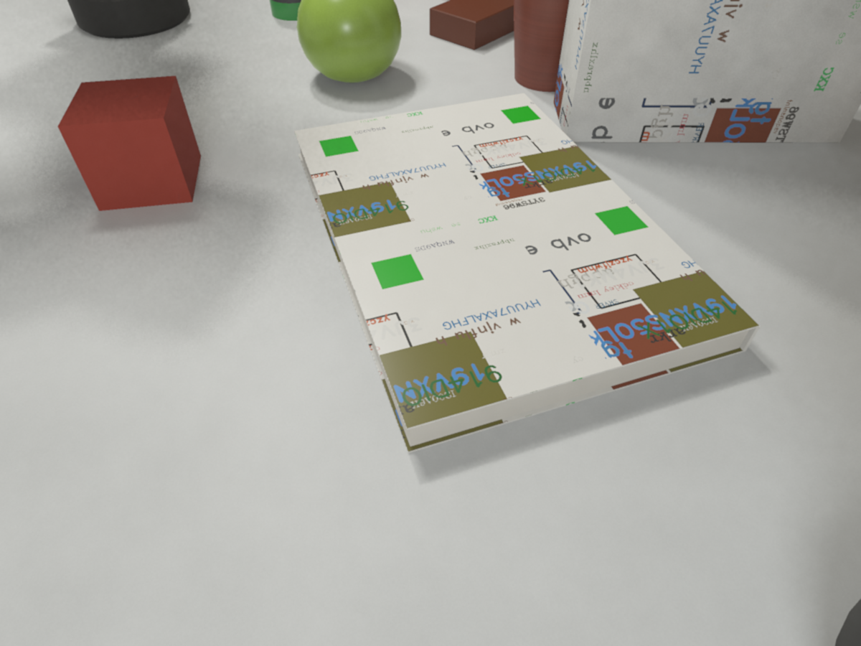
What's the depth to the cube at (133, 142)? Roughly is fine.
32 cm
Estimate the distance between the camera and the book at (504, 268). Roughly is fine.
28 cm
What is the depth value of the surface at (553, 78)? Roughly is fine.
44 cm
Please report the distance between the lens and the box at (472, 21). Roughly is fine.
49 cm
Work out whether the surface at (444, 437) or the surface at (588, 8) is the more distant one.
the surface at (588, 8)
How far is the surface at (146, 287) from me, looking through this camera? Roughly is fine.
30 cm
